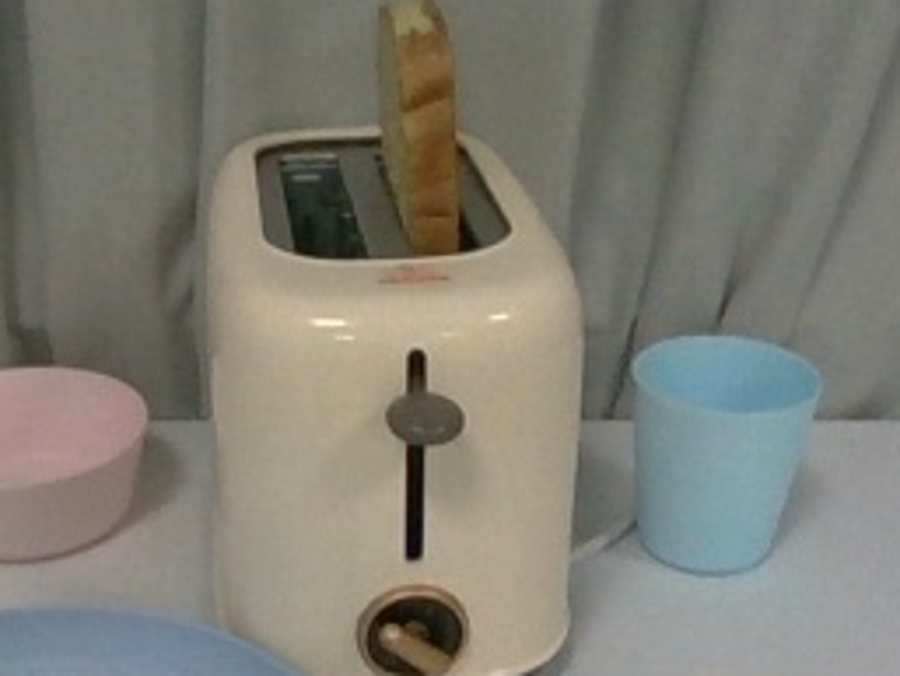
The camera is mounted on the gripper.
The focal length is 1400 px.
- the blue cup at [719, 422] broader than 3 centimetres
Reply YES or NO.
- YES
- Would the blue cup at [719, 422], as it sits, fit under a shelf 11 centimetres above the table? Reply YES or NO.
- YES
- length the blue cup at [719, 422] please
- 10.3 centimetres
